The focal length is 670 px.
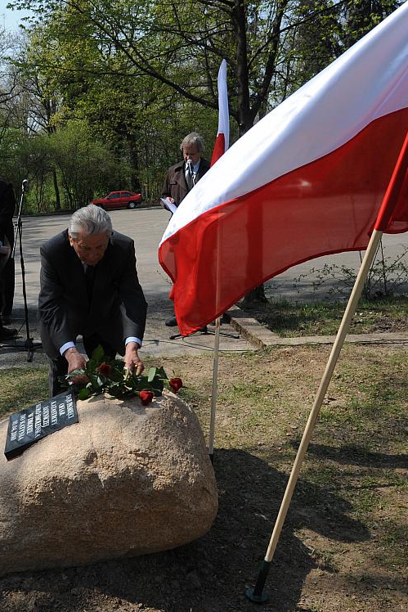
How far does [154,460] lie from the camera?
3154 mm

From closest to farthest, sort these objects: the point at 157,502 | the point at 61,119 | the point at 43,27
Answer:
the point at 157,502, the point at 43,27, the point at 61,119

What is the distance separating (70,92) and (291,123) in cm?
845

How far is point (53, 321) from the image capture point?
422cm

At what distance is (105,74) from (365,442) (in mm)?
6793

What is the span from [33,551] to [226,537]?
1066 millimetres

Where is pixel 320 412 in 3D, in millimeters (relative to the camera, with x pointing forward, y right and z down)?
(5477, 953, 870)

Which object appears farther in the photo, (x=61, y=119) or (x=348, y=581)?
(x=61, y=119)

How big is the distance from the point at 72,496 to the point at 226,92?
273cm

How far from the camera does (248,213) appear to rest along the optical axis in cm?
343

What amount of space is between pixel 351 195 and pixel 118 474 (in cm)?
184

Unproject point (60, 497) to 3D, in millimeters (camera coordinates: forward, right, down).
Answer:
(3119, -665, 888)

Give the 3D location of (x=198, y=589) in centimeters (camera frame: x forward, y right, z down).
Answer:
(321, -3, 136)

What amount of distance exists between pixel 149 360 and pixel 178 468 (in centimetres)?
378

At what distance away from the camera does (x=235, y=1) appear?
8.77 meters

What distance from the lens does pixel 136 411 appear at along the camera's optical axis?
10.9ft

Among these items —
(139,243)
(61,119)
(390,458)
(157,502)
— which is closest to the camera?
(157,502)

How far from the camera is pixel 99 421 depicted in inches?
130

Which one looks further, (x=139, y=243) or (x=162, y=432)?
(x=139, y=243)

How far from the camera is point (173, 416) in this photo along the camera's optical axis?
3.38 m

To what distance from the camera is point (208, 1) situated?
29.8 feet

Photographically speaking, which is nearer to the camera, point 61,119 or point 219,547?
point 219,547

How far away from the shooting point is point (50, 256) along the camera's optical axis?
171 inches
